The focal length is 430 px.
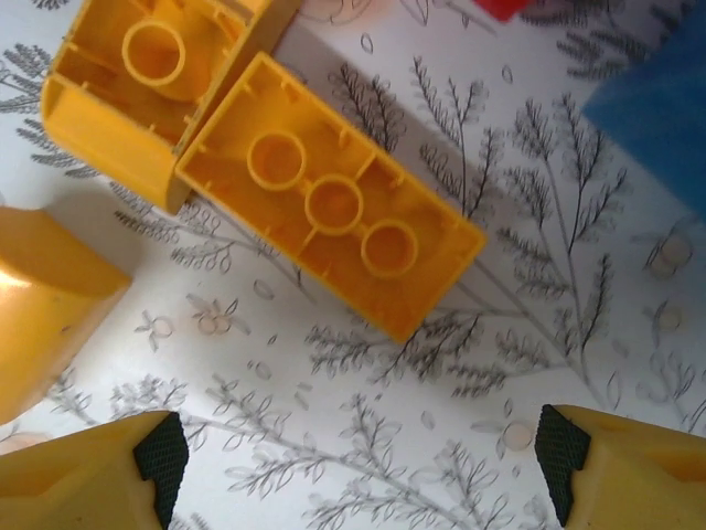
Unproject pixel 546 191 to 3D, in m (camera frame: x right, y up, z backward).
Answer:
(0.052, 0.020, -0.117)

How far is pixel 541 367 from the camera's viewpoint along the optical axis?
0.12 m

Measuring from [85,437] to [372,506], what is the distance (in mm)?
87

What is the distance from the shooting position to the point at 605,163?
11.7cm

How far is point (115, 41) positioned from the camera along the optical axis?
0.09m

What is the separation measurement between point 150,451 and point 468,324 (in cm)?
8.4

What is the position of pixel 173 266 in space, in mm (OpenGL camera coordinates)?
(-50, -1, -118)

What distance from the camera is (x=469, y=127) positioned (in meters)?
0.11

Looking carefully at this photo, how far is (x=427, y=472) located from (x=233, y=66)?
12.1cm

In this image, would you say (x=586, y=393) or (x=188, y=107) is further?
(x=586, y=393)

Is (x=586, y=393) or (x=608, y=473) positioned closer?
(x=608, y=473)

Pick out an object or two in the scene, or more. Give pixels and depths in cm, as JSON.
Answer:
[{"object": "upturned orange-yellow brick", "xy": [332, 209], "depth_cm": 9.9}]

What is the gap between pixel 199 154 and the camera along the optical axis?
0.304 ft

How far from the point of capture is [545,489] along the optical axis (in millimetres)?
131

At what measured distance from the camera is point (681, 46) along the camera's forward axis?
101 millimetres

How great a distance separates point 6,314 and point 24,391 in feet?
0.09

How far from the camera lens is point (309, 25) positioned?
4.32 inches

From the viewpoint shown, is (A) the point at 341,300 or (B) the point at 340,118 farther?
(A) the point at 341,300
